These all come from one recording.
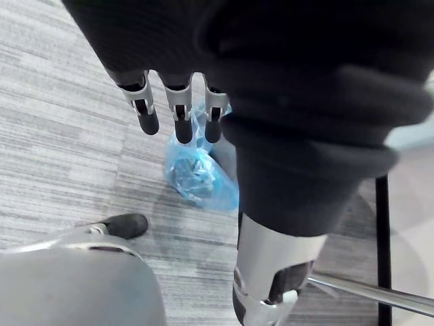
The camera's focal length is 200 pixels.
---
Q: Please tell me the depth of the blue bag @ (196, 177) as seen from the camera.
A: 38.9 centimeters
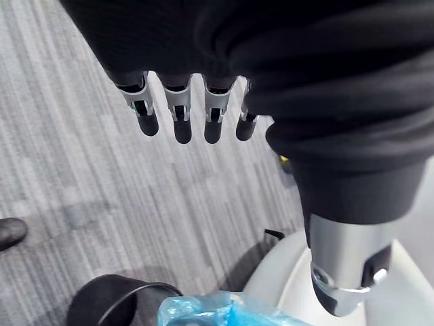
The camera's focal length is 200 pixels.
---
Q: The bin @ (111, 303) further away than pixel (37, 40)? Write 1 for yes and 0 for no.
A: 0
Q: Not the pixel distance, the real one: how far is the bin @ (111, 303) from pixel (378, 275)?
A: 47.9 centimeters
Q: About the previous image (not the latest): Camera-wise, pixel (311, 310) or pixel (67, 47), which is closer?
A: pixel (67, 47)
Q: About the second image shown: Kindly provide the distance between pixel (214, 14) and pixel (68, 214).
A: 65.3 centimeters
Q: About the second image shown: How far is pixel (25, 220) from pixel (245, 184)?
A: 82.9 centimeters
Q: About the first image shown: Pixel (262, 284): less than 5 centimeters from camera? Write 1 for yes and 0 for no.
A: 0
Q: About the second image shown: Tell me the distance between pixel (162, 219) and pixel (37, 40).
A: 62.0 centimeters
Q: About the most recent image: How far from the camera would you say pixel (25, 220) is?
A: 48.0 centimeters
